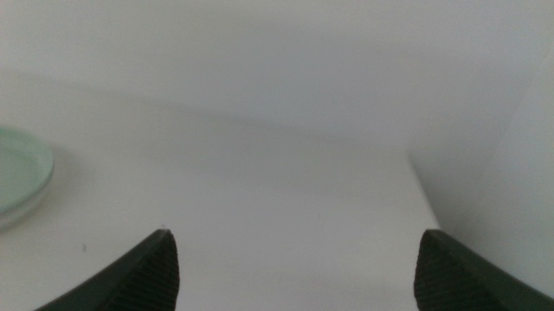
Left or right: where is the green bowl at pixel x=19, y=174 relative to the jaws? Left.
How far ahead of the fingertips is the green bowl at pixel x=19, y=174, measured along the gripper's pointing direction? About 27 centimetres.
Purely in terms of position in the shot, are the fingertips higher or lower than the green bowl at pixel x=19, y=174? Lower.
